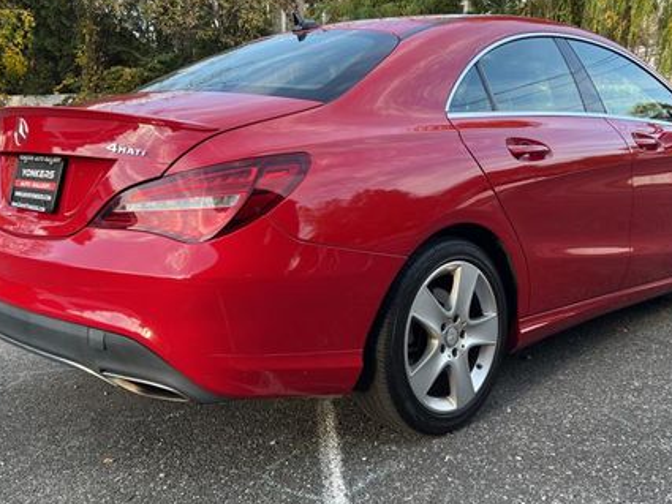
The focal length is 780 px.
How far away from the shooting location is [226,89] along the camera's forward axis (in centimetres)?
303

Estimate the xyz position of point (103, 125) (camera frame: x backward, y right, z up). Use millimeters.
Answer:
(-2540, -747, 408)

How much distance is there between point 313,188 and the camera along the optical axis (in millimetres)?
2443

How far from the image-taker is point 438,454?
284 centimetres

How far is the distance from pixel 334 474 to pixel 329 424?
1.38ft

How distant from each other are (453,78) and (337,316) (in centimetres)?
114

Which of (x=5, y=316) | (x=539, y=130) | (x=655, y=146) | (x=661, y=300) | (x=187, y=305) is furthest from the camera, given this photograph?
(x=661, y=300)

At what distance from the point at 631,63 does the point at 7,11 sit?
1557 centimetres

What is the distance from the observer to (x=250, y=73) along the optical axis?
3220mm

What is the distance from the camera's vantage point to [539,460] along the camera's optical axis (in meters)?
2.78

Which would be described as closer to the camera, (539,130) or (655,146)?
(539,130)

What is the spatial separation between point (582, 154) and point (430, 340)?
3.94 ft

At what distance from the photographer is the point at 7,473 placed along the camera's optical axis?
279 cm

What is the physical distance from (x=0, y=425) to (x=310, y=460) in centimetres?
129

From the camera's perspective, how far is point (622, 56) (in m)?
4.14

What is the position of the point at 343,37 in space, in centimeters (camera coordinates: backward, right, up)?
(-337, 3, 93)

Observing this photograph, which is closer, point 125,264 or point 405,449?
point 125,264

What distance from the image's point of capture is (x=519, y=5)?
80.0 feet

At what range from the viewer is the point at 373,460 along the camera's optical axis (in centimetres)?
282

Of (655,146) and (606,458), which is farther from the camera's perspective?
(655,146)

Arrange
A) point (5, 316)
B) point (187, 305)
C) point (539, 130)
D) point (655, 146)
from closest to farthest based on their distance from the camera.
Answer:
point (187, 305)
point (5, 316)
point (539, 130)
point (655, 146)

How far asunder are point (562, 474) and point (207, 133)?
164 centimetres

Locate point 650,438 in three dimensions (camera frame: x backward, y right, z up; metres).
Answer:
(-2.92, 1.18, -0.70)
